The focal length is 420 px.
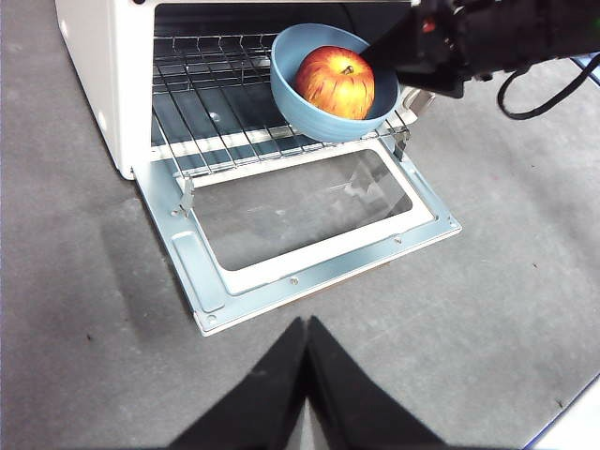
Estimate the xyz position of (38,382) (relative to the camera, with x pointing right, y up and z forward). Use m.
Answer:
(-0.189, -0.110, 0.300)

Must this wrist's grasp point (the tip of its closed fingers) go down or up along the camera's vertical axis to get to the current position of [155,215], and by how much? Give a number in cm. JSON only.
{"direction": "up", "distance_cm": 3.8}

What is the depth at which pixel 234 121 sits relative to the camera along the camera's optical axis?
0.472 m

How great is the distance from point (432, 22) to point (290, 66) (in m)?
0.135

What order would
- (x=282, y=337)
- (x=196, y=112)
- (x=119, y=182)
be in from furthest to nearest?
1. (x=196, y=112)
2. (x=119, y=182)
3. (x=282, y=337)

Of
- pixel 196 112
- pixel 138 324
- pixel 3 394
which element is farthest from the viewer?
pixel 196 112

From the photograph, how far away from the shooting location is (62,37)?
48.6 cm

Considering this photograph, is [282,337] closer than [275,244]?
Yes

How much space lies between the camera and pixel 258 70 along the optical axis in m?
0.526

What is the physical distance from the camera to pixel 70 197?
1.259 feet

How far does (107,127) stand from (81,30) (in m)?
0.079

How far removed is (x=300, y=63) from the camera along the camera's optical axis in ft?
1.338

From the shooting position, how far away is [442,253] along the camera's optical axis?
489 millimetres

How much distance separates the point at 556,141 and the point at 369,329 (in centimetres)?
51.9

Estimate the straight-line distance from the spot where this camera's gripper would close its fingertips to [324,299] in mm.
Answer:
290

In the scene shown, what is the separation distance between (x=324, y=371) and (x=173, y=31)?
0.490m

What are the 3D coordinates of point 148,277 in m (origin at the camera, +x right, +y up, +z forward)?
(-0.136, -0.044, 0.367)

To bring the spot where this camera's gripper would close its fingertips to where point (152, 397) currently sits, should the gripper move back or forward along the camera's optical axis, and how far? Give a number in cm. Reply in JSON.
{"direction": "forward", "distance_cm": 19.5}

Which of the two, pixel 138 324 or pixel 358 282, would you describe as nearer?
pixel 138 324

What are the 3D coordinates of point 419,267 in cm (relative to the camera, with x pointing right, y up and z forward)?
(12.3, -4.6, 46.7)

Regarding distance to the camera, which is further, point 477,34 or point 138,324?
point 138,324

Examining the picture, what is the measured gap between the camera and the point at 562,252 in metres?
0.556

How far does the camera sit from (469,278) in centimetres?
48.1

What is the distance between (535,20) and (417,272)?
0.260 meters

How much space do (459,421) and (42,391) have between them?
0.339 metres

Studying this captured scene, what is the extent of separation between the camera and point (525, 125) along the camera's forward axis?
0.700 metres

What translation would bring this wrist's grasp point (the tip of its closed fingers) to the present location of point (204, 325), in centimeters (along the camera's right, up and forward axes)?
(-7.8, -4.6, 19.7)
